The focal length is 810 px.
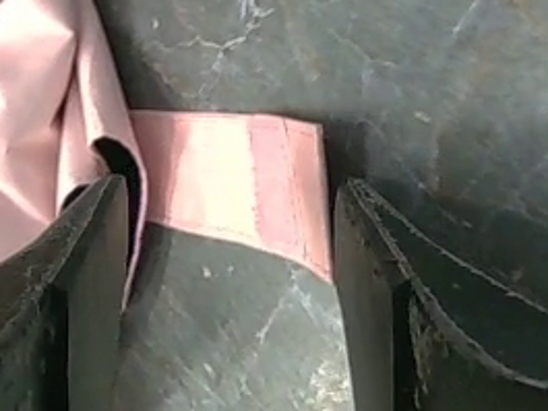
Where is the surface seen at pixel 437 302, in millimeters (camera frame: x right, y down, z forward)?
(18, 10, 91)

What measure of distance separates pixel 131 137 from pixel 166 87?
1.5 centimetres

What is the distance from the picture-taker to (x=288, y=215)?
17.1 cm

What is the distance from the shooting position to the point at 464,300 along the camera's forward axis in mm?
92

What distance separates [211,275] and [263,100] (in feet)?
0.17

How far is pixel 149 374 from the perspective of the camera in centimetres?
23.8

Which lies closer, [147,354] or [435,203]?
[435,203]

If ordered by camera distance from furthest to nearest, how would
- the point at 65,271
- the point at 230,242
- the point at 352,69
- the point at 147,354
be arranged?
the point at 147,354 → the point at 230,242 → the point at 352,69 → the point at 65,271

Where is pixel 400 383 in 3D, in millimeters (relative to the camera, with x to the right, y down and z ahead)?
(13, 18, 87)

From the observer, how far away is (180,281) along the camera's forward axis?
0.21 m

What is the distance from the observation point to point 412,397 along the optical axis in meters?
0.08

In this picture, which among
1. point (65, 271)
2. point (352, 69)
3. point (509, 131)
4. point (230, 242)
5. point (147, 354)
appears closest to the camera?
point (65, 271)

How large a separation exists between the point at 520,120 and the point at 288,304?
2.88 inches

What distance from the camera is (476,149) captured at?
13.1cm

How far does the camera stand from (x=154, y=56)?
202 millimetres

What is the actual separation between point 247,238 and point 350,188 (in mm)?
53

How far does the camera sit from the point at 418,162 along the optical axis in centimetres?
14.1

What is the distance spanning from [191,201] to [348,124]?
61 mm

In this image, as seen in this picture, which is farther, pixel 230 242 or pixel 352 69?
pixel 230 242

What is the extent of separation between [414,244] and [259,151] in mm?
69

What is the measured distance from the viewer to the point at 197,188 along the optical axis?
19.6 cm

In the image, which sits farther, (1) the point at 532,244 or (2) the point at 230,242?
(2) the point at 230,242

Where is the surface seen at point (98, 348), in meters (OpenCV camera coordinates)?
(-0.023, 0.018, 0.106)
